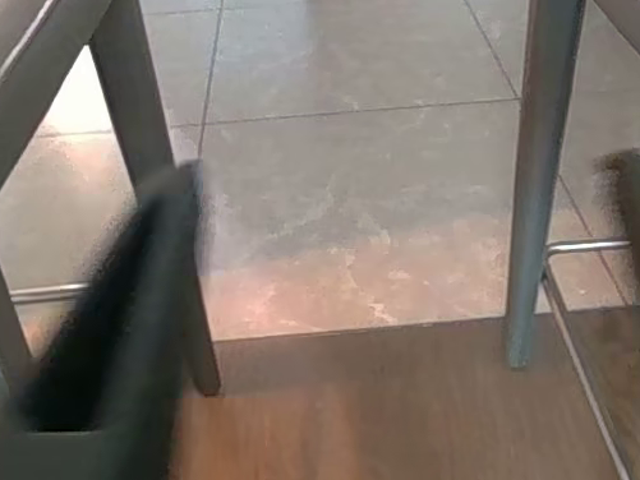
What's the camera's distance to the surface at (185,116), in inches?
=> 63.4 in.
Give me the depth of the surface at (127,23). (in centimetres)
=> 70.6 cm.
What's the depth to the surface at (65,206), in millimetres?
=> 1384 mm.
